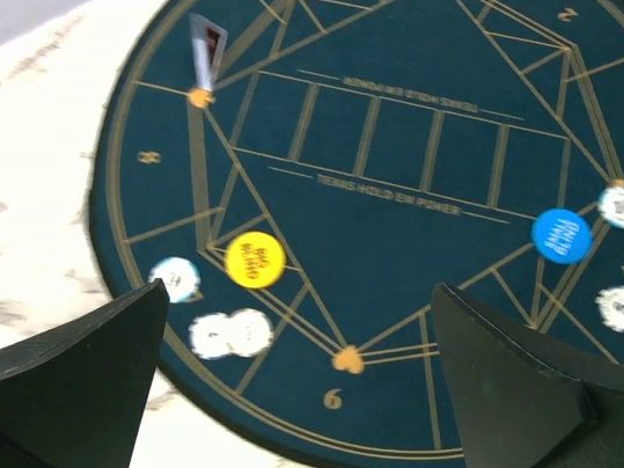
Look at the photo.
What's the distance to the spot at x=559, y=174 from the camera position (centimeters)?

41.9 centimeters.

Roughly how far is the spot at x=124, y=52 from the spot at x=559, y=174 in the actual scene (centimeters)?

I get 45.1 centimeters.

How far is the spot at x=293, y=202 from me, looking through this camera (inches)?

The camera is 16.6 inches from the spot at x=293, y=202.

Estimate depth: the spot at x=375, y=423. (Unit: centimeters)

Roughly 36.5 centimeters.

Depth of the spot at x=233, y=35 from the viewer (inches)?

Depth: 18.7 inches.

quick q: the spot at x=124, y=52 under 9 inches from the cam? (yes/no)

no

